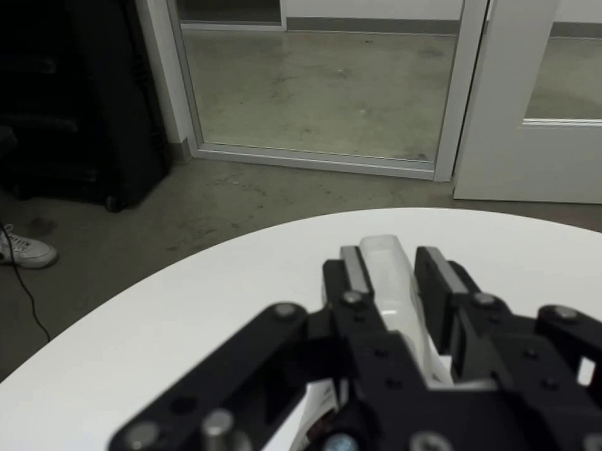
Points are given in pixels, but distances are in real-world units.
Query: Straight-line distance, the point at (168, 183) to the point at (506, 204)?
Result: 134.8 centimeters
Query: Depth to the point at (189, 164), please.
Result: 203.9 centimeters
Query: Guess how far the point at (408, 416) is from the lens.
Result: 7.8 centimeters
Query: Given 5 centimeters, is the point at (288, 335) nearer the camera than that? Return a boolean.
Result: false
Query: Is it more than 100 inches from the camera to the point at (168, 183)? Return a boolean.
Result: false
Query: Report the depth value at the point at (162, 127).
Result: 195.0 centimeters
